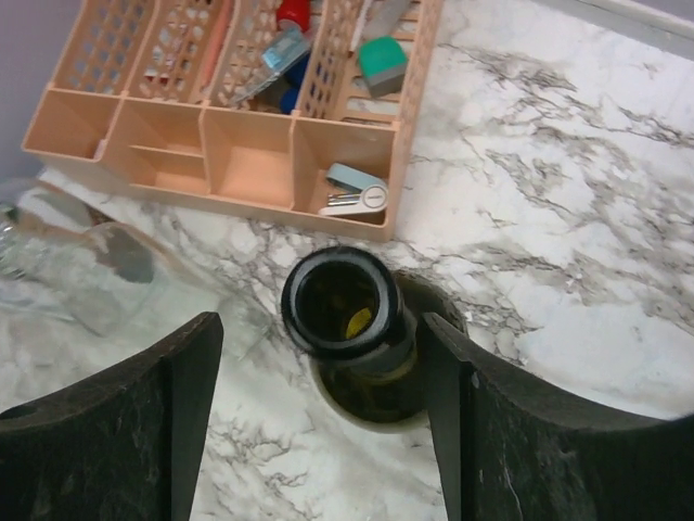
From the surface at [479, 55] to the surface at [47, 240] it is 41.4 cm.
From the surface at [486, 399] to the surface at [625, 279] it is 35.9 cm.
From the surface at [385, 50] to the surface at [634, 213] it is 26.4 cm.
The image puts the surface at [486, 399] at a depth of 8.3 cm.
Out of the surface at [634, 213] and the surface at [47, 240], the one further from the camera is the surface at [634, 213].
The distance between the lens and the surface at [479, 55] is 45.9 cm.
The scene depth at the surface at [89, 162] is 39.3 cm.
The surface at [385, 50] is at a depth of 44.7 cm.
